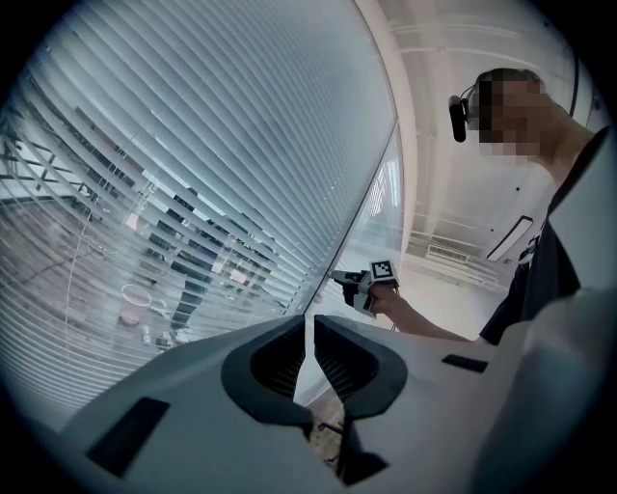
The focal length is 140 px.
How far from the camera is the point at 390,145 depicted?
66.2 cm

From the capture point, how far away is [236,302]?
10.29 inches

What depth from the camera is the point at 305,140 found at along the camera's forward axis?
0.27 m

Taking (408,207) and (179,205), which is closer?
(179,205)

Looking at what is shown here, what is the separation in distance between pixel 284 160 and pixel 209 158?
136mm

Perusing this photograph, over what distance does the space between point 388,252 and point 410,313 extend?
107.7 cm

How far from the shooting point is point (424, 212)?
7.778ft

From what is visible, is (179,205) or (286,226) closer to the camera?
(179,205)

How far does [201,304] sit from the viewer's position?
0.686ft

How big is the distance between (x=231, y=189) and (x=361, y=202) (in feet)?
1.52

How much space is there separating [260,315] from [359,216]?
1.511ft

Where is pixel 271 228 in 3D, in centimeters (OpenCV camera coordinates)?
(-7.2, -3.4, 27.9)

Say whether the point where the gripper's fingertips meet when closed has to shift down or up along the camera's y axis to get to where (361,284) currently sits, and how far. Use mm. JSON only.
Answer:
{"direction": "down", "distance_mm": 53}

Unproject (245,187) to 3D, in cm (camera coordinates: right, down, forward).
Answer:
(-10.3, -9.5, 21.9)

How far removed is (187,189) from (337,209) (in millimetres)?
374

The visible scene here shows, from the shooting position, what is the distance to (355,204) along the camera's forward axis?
49.9 cm

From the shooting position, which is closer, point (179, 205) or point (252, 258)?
point (179, 205)

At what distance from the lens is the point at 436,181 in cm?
174.3

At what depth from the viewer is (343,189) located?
42.4 centimetres

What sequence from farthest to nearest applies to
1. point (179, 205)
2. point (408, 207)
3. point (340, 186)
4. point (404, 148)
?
1. point (408, 207)
2. point (404, 148)
3. point (340, 186)
4. point (179, 205)

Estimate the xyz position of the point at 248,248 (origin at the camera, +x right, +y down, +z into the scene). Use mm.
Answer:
(-109, 6, 253)

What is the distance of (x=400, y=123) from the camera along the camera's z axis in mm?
736

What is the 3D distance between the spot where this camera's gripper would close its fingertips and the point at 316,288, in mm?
347

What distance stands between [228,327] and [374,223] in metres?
0.74

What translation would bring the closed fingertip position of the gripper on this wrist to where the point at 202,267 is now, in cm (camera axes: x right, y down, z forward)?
(-17.5, -1.8, 9.1)

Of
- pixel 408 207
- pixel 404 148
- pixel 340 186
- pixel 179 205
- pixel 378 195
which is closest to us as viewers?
pixel 179 205

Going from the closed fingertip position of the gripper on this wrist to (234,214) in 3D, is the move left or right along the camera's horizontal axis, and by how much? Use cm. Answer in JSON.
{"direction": "left", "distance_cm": 12.7}
